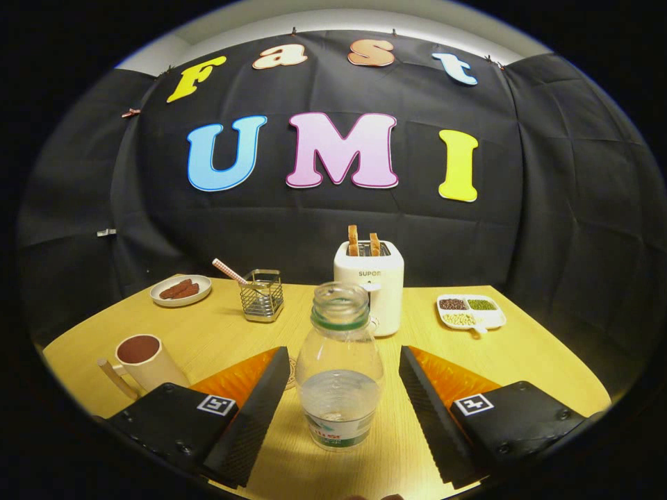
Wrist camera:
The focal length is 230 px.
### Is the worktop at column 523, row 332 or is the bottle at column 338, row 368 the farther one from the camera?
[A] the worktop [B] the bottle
[A]

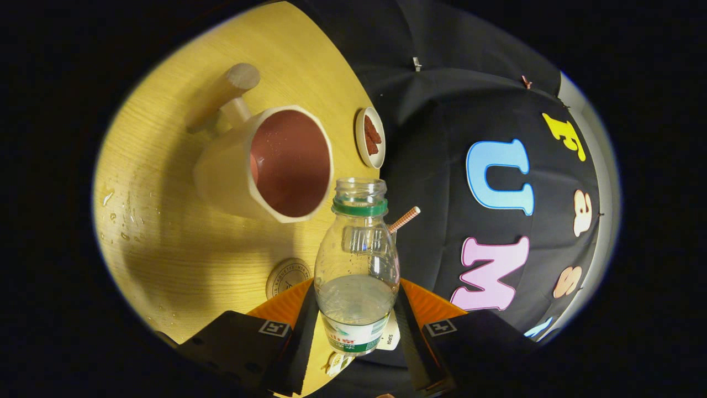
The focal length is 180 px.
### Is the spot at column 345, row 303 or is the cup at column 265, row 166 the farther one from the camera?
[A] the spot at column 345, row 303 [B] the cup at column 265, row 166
[B]

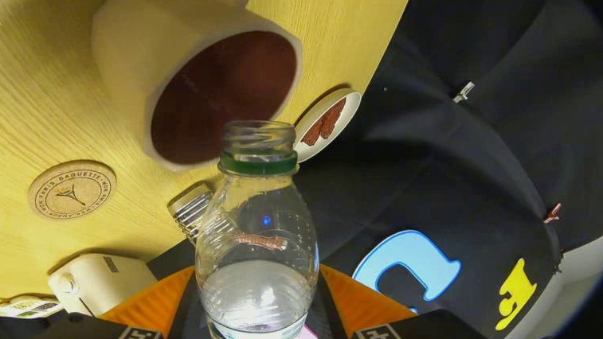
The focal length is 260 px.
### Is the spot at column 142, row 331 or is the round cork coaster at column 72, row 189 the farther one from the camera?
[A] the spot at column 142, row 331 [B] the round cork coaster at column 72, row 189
[B]

